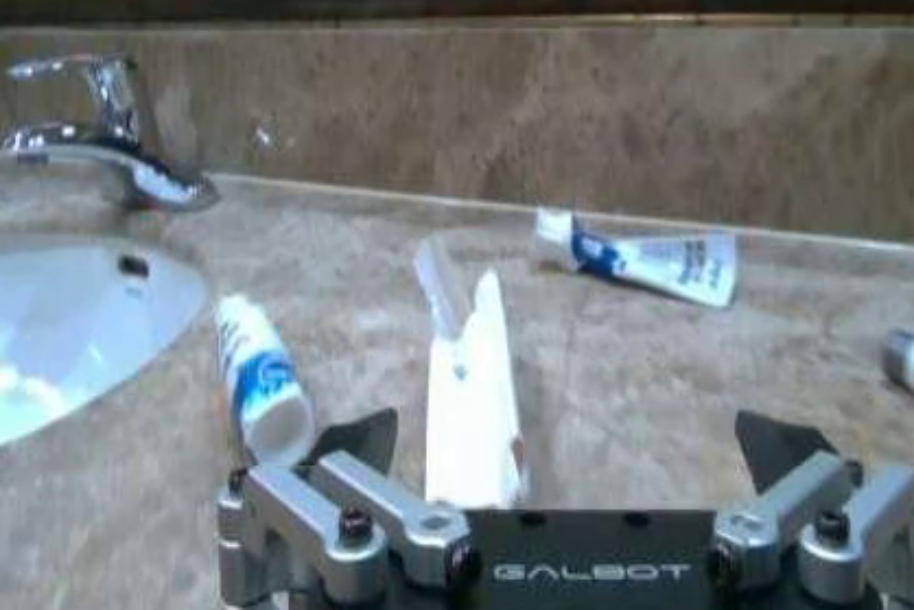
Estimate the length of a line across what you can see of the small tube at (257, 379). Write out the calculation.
Actual size ≈ 3.8 cm
Edge pixels: (226, 387), (296, 370)
Size in pixels = √((296 − 226)² + (387 − 370)²) = 72 px
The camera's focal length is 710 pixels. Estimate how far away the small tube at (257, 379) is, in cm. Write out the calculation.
Distance from the camera = focal length × actual size / size in pixels = 710 × 3.8 / 72 = 37.5 cm
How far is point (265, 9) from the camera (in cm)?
68.3
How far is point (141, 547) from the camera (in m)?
0.336
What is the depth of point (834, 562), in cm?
11.9
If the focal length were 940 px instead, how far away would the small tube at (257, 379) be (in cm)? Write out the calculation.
Distance from the camera = focal length × actual size / size in pixels = 940 × 3.8 / 72 = 49.6 cm
